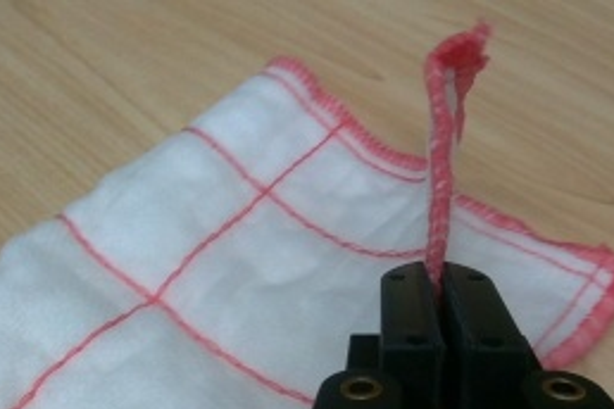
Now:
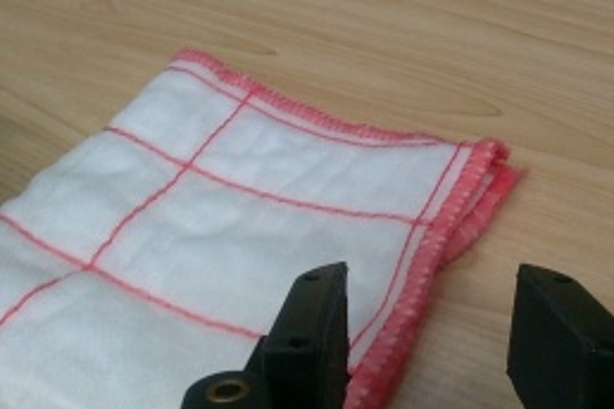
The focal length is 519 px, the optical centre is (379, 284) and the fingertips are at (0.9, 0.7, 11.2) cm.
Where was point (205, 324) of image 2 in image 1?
[279, 392]
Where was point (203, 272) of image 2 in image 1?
[277, 327]
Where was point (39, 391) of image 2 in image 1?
out of view
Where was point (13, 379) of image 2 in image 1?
out of view
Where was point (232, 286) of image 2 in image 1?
[306, 348]
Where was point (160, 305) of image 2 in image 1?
[231, 363]
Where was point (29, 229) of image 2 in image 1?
[90, 239]
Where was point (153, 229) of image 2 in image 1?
[227, 265]
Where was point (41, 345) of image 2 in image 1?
[106, 398]
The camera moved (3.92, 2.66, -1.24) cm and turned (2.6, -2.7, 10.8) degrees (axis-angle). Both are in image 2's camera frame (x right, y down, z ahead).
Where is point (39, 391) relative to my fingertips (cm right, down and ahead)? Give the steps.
In image 1: out of view, so can't triangulate
Depth ≈ 12.2 cm
Right of the camera = (x − centre x) × depth / focal length = (39 − 379) × 12.2 / 519 = -8.0 cm
Down from the camera = (y − centre y) × depth / focal length = (391 − 284) × 12.2 / 519 = 2.5 cm
From the fingertips = (right, down, depth) − fingertips = (-8.0, 2.5, 12.2) − (0.9, 0.7, 11.2) = (-8.9, 1.8, 1.0) cm
Would closing now pinch that exact spot? no
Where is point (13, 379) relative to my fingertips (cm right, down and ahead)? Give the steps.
In image 1: out of view, so can't triangulate
Depth ≈ 12.3 cm
Right of the camera = (x − centre x) × depth / focal length = (13 − 379) × 12.3 / 519 = -8.7 cm
Down from the camera = (y − centre y) × depth / focal length = (379 − 284) × 12.3 / 519 = 2.3 cm
From the fingertips = (right, down, depth) − fingertips = (-8.7, 2.3, 12.3) − (0.9, 0.7, 11.2) = (-9.6, 1.6, 1.1) cm
Would closing now pinch that exact spot? no
